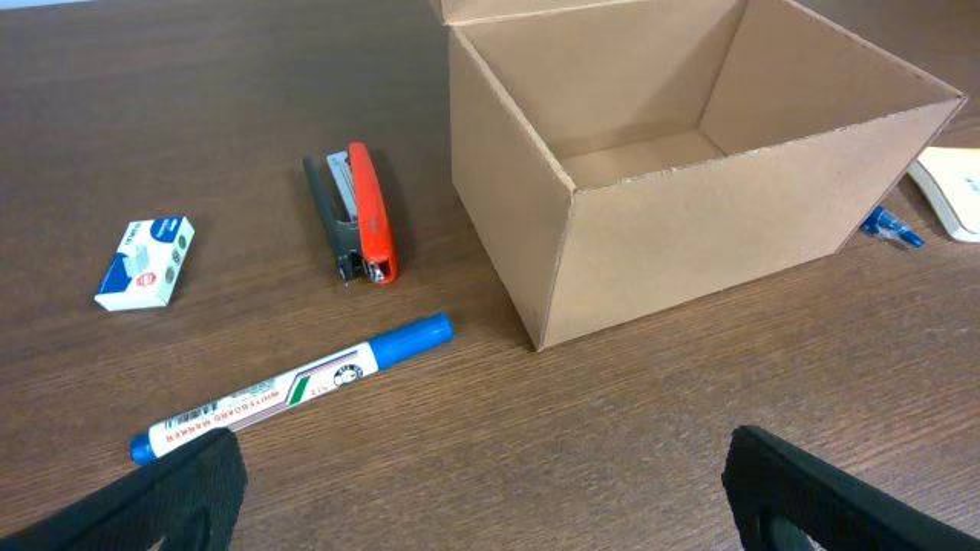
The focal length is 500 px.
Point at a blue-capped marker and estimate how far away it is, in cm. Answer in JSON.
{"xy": [277, 395], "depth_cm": 21.1}
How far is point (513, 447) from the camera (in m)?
0.214
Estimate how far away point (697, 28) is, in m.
0.293
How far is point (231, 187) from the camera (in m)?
0.310
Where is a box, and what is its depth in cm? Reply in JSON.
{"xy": [689, 132], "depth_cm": 35.8}
